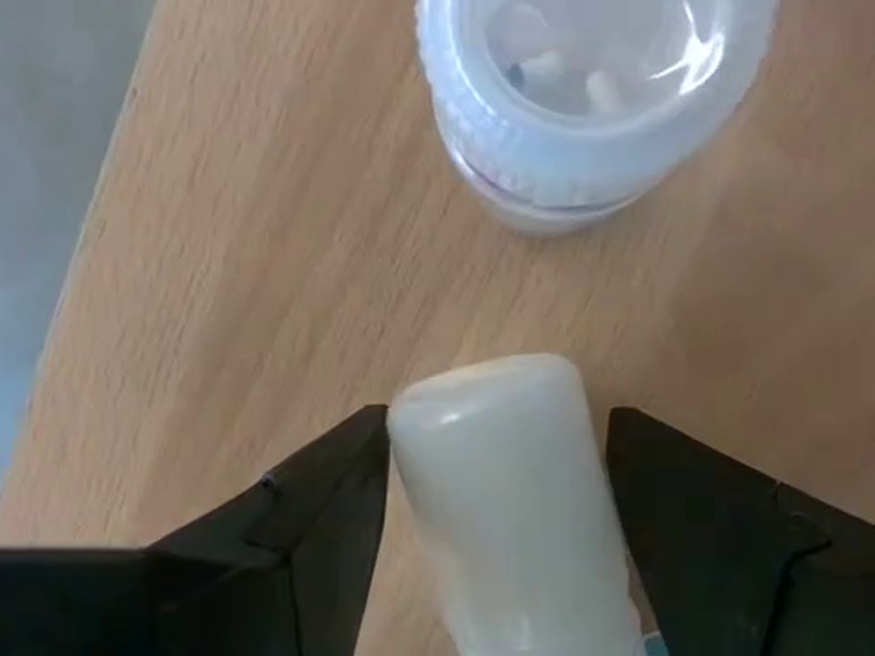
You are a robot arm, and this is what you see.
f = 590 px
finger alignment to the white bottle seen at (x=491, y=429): left by 0.4 centimeters / up by 0.7 centimeters
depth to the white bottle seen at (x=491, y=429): 9.7 centimeters
